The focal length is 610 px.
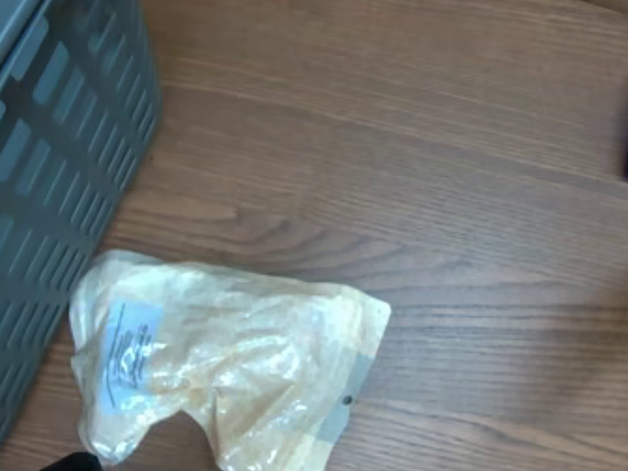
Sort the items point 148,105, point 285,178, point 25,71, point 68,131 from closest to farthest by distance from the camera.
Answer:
point 25,71 < point 68,131 < point 148,105 < point 285,178

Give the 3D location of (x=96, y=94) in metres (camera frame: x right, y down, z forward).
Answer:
(-0.106, -0.070, 0.331)

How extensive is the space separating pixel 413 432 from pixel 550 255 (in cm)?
18.2

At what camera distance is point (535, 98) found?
0.505 m

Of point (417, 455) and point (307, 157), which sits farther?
point (307, 157)

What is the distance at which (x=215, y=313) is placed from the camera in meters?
0.441

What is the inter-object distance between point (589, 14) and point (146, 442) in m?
0.508

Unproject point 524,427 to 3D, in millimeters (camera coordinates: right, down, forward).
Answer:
(165, 151, 451)

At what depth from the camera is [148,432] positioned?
0.450 meters

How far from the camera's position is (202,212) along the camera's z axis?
0.484m

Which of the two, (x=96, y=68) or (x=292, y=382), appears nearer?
(x=96, y=68)

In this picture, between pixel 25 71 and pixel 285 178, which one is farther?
pixel 285 178

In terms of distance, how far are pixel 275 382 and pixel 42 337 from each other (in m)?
0.148

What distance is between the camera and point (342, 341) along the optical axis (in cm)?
44.8

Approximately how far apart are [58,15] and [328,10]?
0.954 feet

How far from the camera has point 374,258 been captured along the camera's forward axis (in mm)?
477

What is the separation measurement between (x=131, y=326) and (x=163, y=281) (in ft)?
0.122

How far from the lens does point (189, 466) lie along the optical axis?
0.447 m

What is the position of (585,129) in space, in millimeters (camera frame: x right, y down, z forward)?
(235, -92, 500)

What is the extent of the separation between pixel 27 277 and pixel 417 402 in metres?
0.274

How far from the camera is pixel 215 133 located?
0.496m

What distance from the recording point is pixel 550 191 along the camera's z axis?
0.489 m

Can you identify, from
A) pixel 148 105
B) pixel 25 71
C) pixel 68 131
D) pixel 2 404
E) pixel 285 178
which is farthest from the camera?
pixel 285 178
